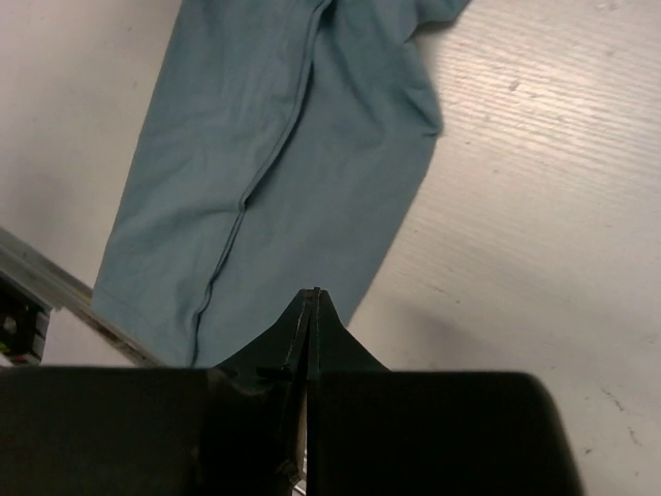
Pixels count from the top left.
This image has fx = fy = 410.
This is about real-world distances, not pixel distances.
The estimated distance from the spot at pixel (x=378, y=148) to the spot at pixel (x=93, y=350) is 357 mm.
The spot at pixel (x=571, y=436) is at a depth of 242 mm.
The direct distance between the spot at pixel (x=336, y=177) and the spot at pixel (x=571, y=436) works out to 219 mm.
